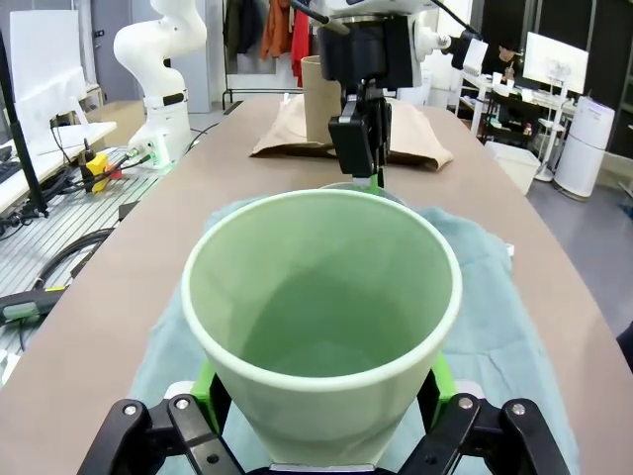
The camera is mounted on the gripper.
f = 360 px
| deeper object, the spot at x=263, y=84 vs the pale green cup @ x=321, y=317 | The spot at x=263, y=84 |
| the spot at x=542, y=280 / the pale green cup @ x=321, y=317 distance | 32 centimeters |
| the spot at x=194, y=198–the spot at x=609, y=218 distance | 333 centimeters |
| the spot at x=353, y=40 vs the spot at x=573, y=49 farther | The spot at x=573, y=49 |
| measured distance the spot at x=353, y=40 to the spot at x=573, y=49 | 326 centimeters |
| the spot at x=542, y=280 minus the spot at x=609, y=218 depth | -205 centimeters |
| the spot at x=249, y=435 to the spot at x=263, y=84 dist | 444 centimeters |
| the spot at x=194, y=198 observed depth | 48 centimeters |
